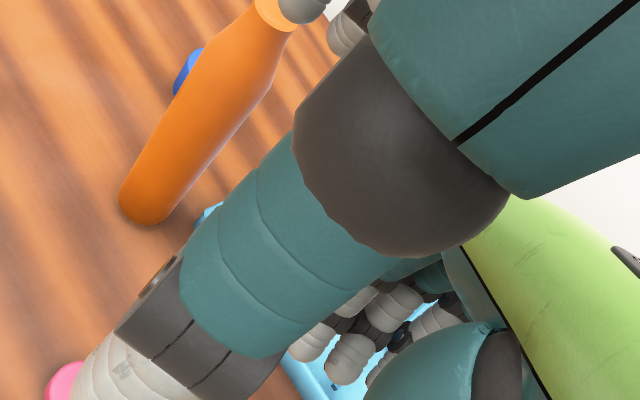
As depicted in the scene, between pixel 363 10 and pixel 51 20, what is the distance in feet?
1.019

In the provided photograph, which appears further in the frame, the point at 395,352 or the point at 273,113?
the point at 273,113

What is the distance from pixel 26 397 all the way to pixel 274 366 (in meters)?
0.252

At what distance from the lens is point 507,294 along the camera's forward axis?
0.099 meters

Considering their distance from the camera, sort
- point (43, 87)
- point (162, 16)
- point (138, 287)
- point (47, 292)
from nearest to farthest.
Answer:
point (47, 292) → point (138, 287) → point (43, 87) → point (162, 16)

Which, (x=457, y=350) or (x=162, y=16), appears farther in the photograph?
(x=162, y=16)

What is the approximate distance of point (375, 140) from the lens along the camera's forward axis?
0.145 feet

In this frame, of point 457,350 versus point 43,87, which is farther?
point 43,87

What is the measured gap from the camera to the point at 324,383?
351 millimetres

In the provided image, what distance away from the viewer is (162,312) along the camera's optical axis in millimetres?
60

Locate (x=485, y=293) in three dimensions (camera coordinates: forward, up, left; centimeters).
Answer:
(10.4, -1.8, -3.2)

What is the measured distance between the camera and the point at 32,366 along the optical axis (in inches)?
10.57

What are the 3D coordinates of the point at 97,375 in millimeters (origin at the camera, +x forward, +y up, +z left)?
(71, -23, 29)

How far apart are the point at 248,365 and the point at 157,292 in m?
0.014

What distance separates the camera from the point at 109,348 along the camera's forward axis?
7.1 centimetres

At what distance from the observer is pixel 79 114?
34.8cm

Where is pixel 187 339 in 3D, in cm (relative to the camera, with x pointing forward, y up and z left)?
(6.1, -1.6, 1.5)

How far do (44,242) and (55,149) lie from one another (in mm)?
62

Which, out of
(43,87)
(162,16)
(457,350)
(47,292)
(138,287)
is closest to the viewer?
(457,350)

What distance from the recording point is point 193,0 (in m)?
0.458

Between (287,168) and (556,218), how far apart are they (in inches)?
3.15

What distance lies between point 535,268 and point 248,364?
0.060 m

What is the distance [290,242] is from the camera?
0.052m
